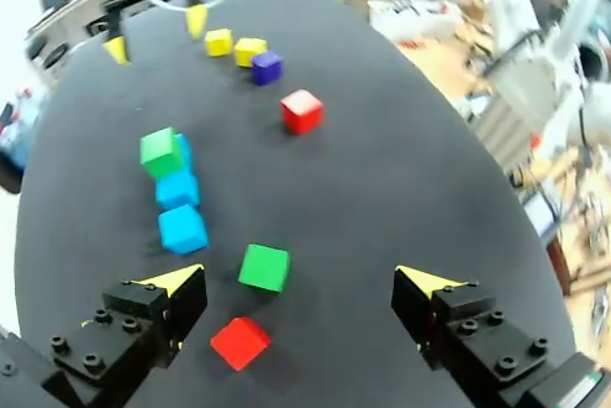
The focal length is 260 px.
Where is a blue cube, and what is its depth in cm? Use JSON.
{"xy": [183, 231], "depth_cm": 19.3}
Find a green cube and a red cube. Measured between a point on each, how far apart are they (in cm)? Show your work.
Green cube: at (266, 265), depth ≈ 18.0 cm
Red cube: at (301, 108), depth ≈ 25.5 cm
Difference across the image ≈ 13.5 cm
Depth difference = 25.5 - 18.0 = 7.5 cm
Total distance = √(difference across the image² + depth difference²) = √(13.5² + 7.5²) = 15.4 cm
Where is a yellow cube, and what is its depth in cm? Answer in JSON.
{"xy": [249, 46], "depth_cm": 31.7}
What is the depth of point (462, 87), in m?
1.430
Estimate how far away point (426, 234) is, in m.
0.215
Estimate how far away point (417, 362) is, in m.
0.157
